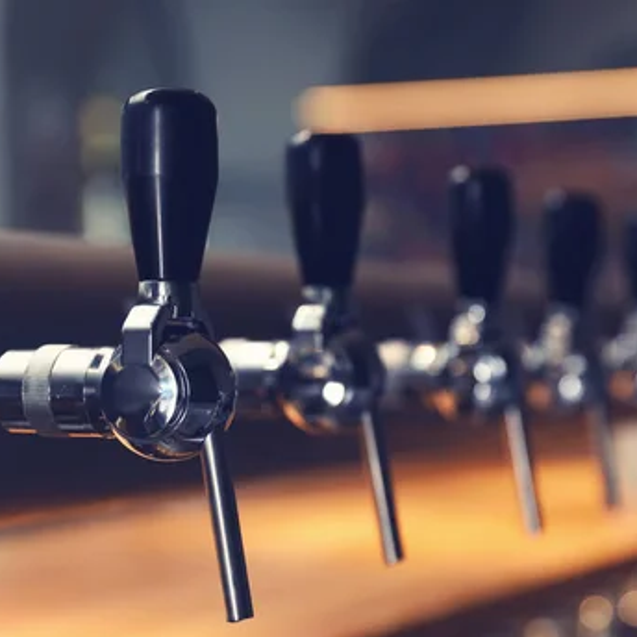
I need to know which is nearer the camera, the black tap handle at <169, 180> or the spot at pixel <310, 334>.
That would be the black tap handle at <169, 180>.

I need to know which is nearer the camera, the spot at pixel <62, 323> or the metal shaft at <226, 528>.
That would be the metal shaft at <226, 528>.

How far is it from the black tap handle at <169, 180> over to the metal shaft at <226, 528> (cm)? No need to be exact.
Best guess: 15 centimeters.

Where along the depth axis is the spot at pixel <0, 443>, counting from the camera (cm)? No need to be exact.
It's roughly 102 centimeters from the lens.

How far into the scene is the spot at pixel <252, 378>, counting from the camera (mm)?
1026 millimeters or so.

